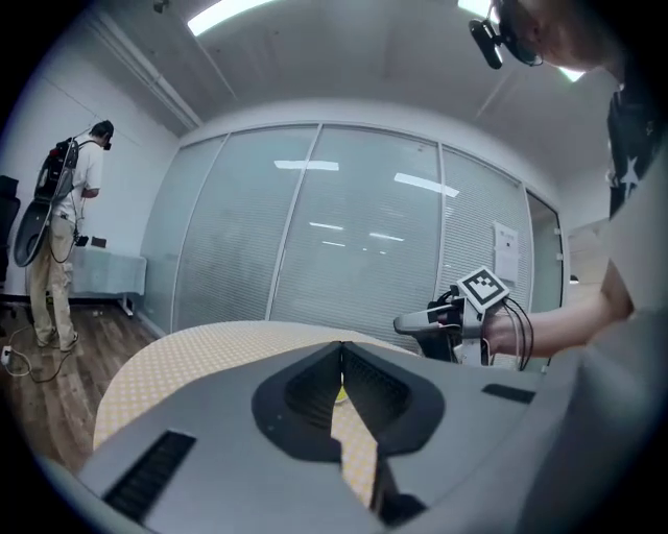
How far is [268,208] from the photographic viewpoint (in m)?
1.096

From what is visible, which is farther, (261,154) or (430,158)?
(261,154)

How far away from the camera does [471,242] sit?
0.957m

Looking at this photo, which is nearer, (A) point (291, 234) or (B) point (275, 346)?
(B) point (275, 346)

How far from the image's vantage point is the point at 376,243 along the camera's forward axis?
1006 millimetres

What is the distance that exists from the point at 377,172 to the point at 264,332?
125.0cm

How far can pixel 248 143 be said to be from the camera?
3.955ft

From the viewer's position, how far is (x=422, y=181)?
1.031m

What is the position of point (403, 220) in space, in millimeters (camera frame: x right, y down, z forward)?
(462, -310, 1010)

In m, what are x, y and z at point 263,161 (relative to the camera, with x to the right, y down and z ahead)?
(-0.635, -0.918, 1.158)

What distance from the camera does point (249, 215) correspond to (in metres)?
1.103

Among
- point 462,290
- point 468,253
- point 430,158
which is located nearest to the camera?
point 462,290

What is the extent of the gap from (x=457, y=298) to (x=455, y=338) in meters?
0.066

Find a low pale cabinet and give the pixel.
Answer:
(105,276)

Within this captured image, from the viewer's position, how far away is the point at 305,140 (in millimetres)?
1151

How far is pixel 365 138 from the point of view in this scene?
3.642 ft

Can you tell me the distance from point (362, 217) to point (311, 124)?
1.071m

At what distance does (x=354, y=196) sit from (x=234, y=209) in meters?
0.969
